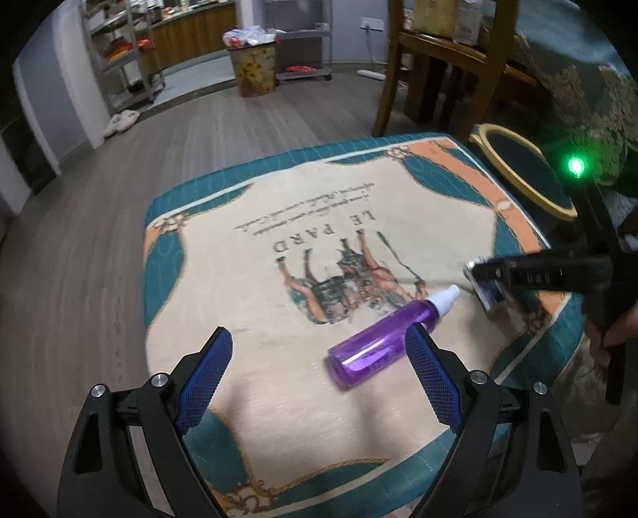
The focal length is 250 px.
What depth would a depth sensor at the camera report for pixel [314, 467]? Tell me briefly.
5.3 inches or so.
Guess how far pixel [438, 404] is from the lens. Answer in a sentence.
It's about 3.0 inches away.
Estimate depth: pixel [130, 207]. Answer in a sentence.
The camera is 24.2 inches from pixel [130, 207].
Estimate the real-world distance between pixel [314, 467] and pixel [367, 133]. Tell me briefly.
Straight line: 36.3 inches.
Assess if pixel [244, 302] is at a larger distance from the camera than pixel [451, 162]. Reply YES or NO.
NO
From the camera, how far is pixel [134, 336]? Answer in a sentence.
The camera is 15.9 inches from pixel [134, 336].
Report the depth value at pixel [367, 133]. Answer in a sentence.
The camera is 31.1 inches from pixel [367, 133].
